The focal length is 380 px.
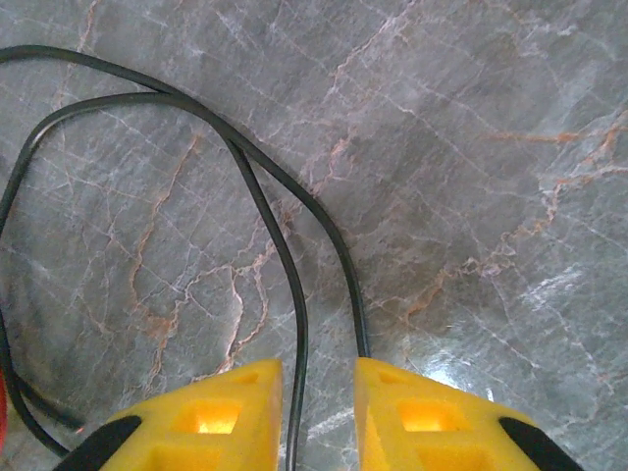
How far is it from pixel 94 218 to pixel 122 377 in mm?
59

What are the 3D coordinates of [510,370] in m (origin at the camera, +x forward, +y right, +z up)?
(0.110, 0.056, -0.040)

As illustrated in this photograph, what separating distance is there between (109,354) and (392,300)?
0.342ft

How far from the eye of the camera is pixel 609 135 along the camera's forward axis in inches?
3.73

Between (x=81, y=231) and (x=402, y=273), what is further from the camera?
(x=81, y=231)

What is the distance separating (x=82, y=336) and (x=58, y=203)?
49mm

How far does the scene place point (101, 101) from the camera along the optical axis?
0.120m

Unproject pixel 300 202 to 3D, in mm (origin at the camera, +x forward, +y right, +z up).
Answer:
(114, -5, 9)

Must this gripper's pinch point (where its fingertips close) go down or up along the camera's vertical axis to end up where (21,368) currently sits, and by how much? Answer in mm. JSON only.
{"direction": "down", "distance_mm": 18}

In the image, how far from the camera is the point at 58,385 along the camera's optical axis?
0.146 m

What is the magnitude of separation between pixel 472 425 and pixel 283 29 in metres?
0.105

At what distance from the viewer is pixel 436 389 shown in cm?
7.3

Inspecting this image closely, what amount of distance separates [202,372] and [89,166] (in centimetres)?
7.9

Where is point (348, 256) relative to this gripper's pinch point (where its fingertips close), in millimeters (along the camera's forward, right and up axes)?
(18, 9, 28)

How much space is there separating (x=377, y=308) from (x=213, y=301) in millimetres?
53

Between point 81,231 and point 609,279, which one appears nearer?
point 609,279

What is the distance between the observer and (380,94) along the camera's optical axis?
4.11 inches

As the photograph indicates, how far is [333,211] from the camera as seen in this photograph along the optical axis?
112 mm

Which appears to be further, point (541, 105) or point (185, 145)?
point (185, 145)

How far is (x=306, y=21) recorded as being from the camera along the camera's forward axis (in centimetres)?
10.5

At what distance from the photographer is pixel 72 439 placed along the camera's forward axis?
5.88 inches

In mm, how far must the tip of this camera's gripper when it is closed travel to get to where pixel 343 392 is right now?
34

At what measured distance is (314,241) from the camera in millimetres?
115

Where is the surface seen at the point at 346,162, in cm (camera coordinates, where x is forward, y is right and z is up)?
(10.9, 0.8, 2.0)

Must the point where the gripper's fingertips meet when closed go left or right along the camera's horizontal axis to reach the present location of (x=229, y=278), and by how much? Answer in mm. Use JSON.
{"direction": "left", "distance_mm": 29}
